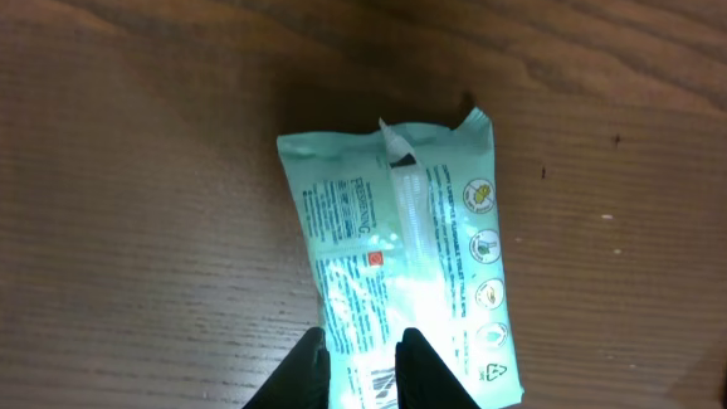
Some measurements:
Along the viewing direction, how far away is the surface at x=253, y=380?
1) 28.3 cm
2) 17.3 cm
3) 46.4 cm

2)

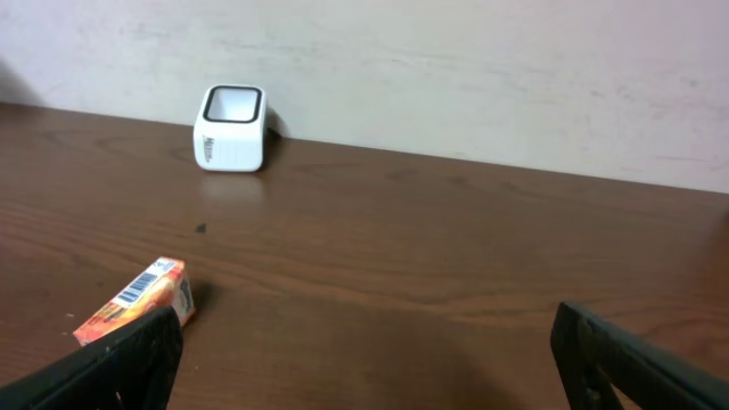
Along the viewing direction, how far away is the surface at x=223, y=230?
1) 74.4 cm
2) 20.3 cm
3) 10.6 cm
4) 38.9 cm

4)

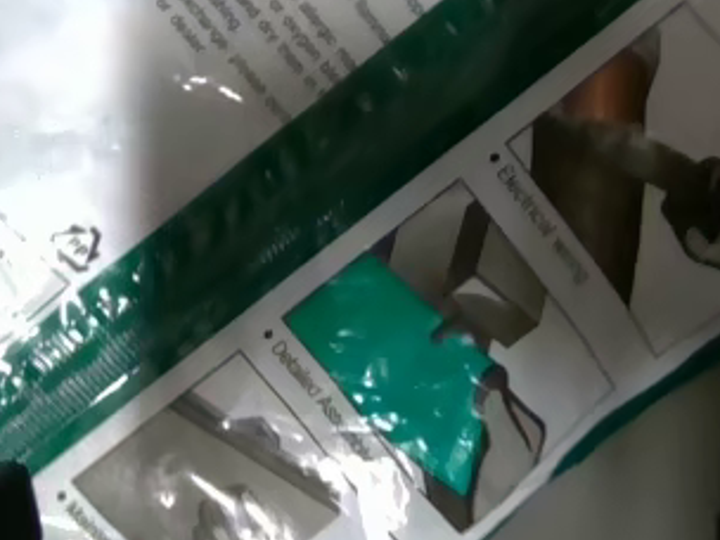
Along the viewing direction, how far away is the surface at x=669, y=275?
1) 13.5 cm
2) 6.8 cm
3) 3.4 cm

1)

